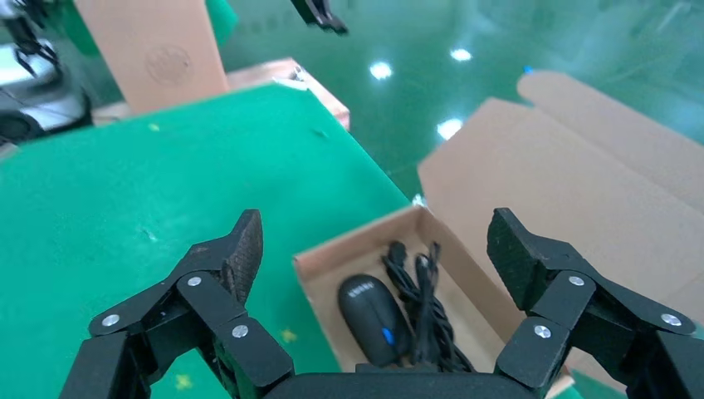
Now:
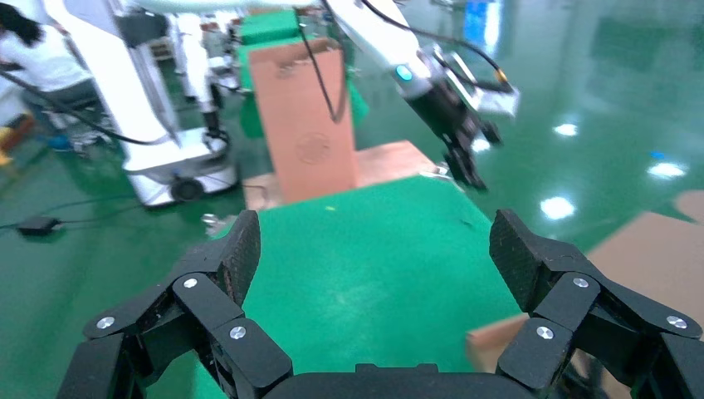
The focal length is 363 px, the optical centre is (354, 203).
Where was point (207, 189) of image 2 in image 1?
[42, 125]
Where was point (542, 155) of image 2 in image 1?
[430, 71]
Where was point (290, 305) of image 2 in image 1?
[77, 250]
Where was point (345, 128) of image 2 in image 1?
[207, 37]
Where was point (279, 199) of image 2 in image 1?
hidden
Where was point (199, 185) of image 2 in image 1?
[30, 120]
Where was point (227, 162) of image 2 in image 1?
[63, 89]
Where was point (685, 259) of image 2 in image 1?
[522, 147]
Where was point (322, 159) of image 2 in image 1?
[183, 78]
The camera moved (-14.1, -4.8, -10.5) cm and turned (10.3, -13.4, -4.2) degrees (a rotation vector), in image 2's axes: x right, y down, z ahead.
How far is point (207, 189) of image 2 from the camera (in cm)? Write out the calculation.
In image 1: (42, 125)
Lens distortion: small
Corrected for the turn = (42, 125) rotated by (-10.3, 13.4, 4.2) degrees = (175, 182)
Disparity in x = 175 − 207 = -32 px
Pixels from centre = 175 − 354 = -179 px
Depth = (focal length × move right − pixels from centre × move ahead) ÷ disparity = (363 × (-14.1) − (-179) × (-10.5)) ÷ (-32) = (-5118.3 − 1879.5) ÷ (-32) = -6997.8 ÷ (-32) = 218.7 cm
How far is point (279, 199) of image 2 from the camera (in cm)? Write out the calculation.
In image 1: hidden, so can't triangulate
Depth by eye ≈ 199.9 cm
